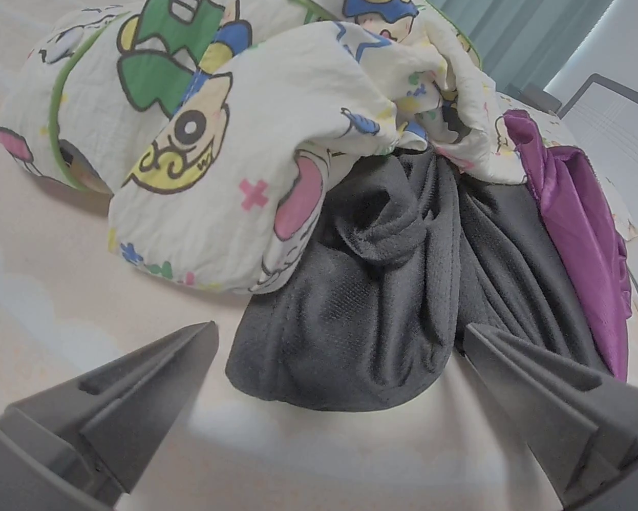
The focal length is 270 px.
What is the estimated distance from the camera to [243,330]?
0.282ft

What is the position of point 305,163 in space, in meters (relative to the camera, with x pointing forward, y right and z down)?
(0.066, -0.004, -0.023)

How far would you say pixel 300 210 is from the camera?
70 millimetres

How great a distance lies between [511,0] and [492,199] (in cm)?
150.5

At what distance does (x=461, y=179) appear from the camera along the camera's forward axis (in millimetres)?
130

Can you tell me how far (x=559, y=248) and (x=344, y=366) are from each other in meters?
0.148

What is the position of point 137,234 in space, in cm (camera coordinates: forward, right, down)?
(6.3, -4.8, -0.4)

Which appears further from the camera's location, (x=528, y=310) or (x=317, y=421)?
(x=528, y=310)

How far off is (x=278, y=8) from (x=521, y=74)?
1652 mm

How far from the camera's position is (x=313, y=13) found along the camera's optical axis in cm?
6.3

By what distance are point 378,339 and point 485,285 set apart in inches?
2.38

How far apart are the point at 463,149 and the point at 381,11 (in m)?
0.077

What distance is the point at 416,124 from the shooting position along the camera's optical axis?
0.108m

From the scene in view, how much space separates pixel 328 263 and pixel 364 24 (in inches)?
3.49

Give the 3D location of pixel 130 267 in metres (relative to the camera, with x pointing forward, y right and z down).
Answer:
(0.083, -0.065, 0.006)

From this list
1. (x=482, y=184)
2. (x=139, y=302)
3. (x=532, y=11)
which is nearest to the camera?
(x=139, y=302)

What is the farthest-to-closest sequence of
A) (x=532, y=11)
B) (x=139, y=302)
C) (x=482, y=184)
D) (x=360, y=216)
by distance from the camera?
(x=532, y=11)
(x=482, y=184)
(x=360, y=216)
(x=139, y=302)

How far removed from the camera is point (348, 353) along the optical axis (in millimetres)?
87

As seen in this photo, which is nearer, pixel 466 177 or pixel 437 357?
pixel 437 357

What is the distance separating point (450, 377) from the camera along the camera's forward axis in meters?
0.112

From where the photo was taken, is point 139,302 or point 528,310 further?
point 528,310

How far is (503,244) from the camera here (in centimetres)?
11.2

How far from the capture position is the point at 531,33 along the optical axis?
776mm
